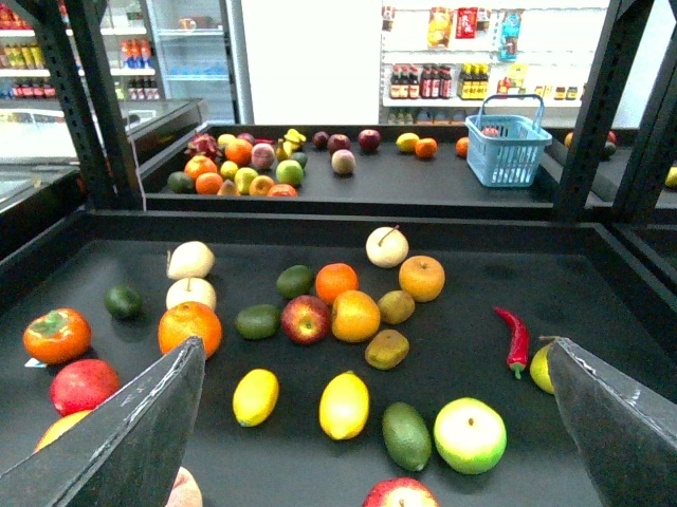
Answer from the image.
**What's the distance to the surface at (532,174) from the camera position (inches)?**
57.2 in

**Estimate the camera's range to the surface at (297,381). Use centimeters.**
64.5 cm

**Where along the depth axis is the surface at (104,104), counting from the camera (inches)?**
36.6 in

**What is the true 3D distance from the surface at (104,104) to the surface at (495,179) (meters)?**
1.195 m

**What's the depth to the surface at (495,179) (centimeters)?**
146.2 cm

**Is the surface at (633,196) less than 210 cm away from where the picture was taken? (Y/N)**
Y

